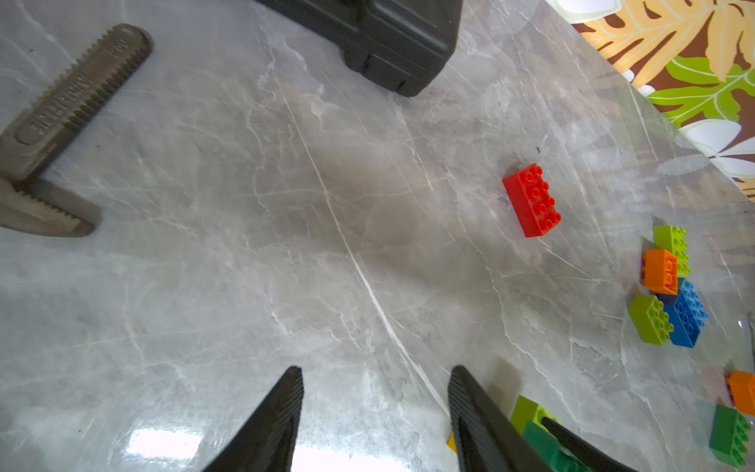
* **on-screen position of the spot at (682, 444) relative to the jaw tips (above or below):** below
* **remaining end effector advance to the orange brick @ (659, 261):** 22.8 cm
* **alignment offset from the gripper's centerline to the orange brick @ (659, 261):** 36.9 cm to the right, 9.8 cm down
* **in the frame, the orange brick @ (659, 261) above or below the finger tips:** above
